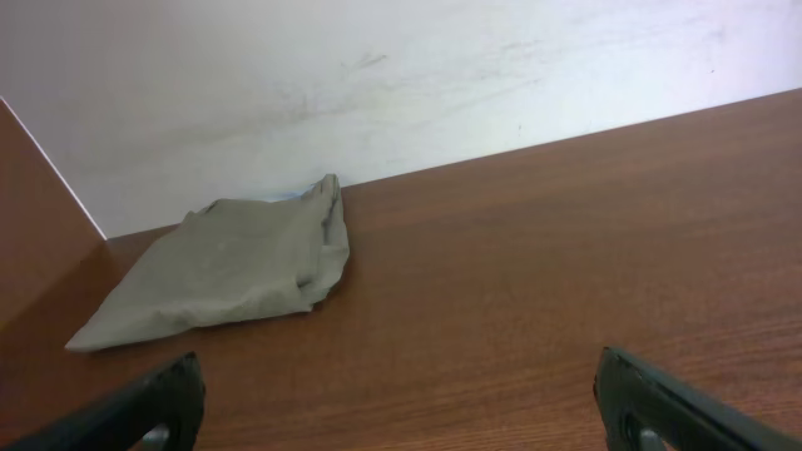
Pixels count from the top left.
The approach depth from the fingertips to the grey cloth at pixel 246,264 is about 32.5cm.
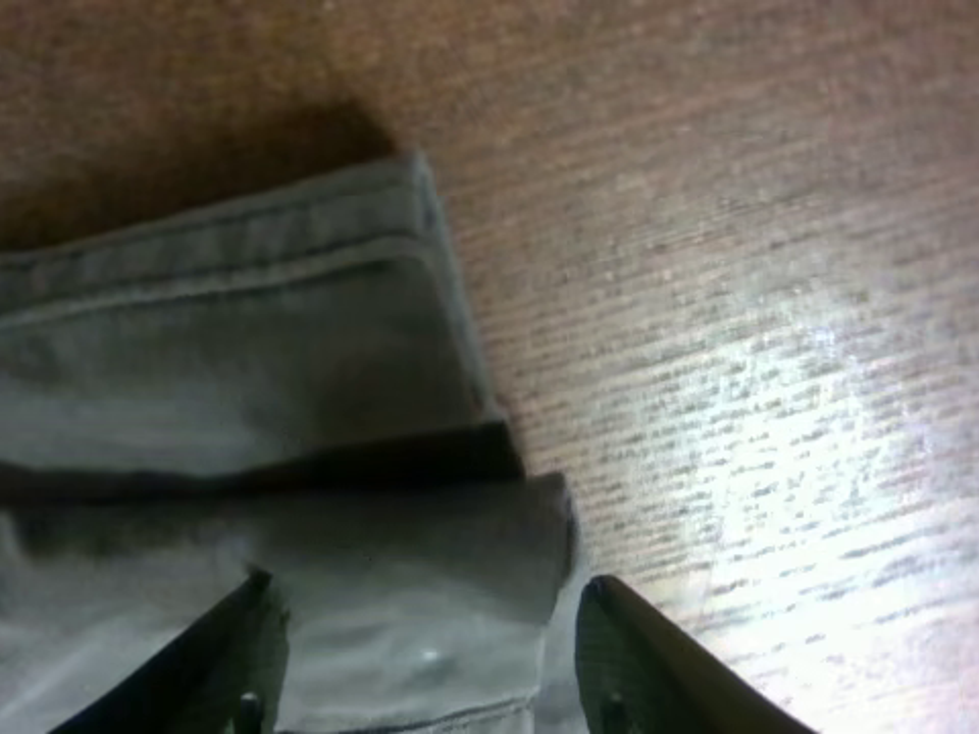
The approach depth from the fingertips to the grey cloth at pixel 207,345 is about 1.3cm.
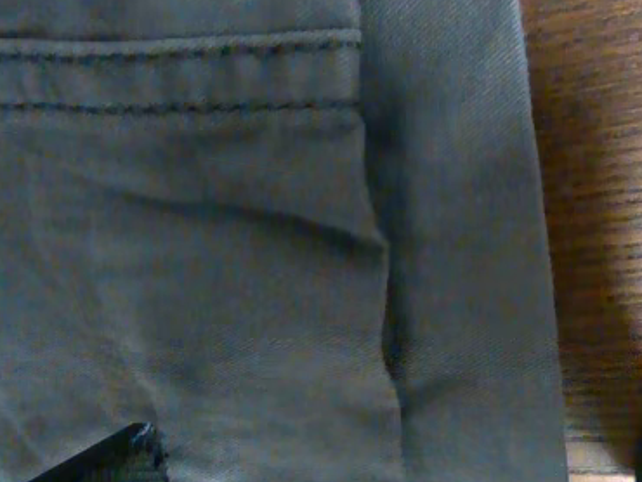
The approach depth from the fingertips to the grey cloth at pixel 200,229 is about 1.6cm.
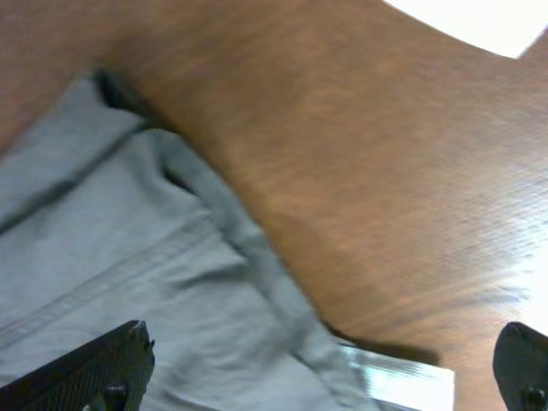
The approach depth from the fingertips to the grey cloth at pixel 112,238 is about 11.3cm.
